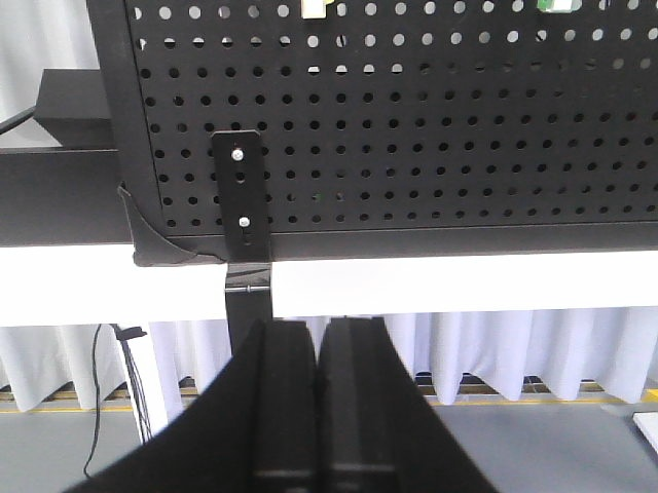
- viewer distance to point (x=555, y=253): 36 cm.
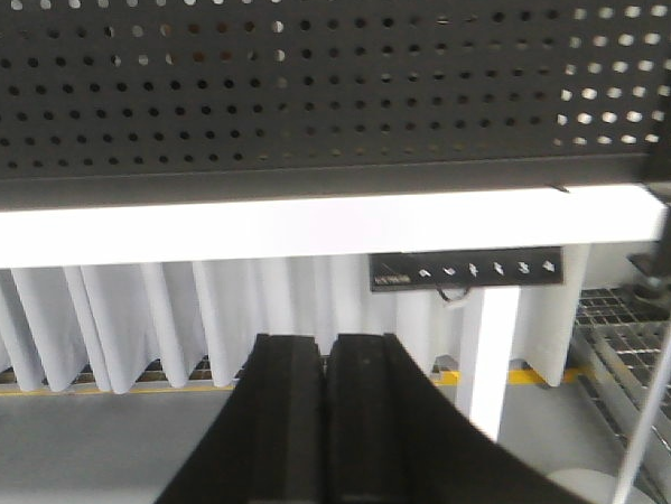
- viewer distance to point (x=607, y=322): 132 cm.
